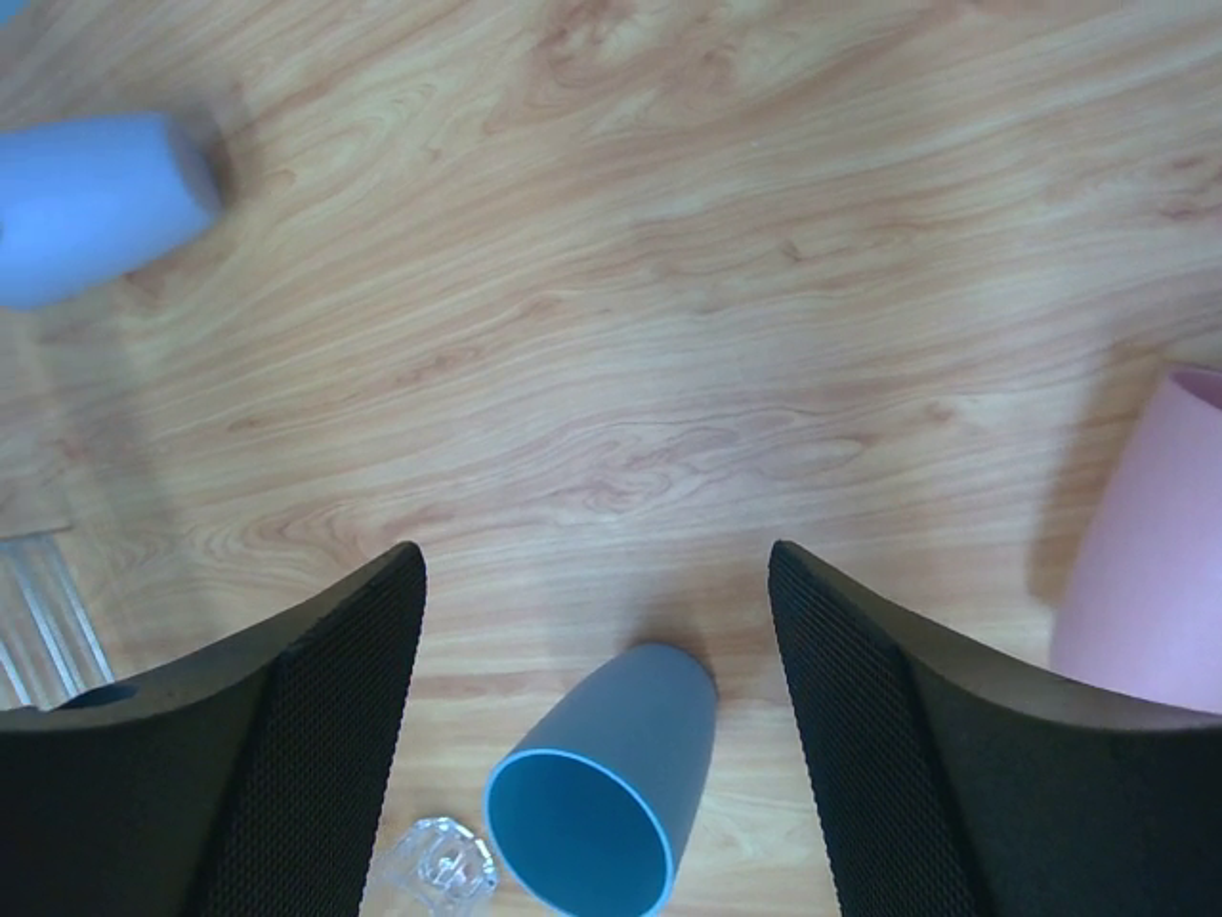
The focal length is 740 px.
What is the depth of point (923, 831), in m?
0.078
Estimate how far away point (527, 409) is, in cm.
35.3
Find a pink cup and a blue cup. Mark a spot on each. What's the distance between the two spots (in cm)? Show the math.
Pink cup: pixel (1138, 621), depth ≈ 22.1 cm
Blue cup: pixel (592, 803), depth ≈ 32.6 cm
Difference in the image plane ≈ 19.6 cm
Depth difference = 32.6 − 22.1 = 10.5 cm
Straight-line distance = √(difference in the image plane² + depth difference²) = √(19.6² + 10.5²) = 22.2 cm
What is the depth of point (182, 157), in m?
0.355
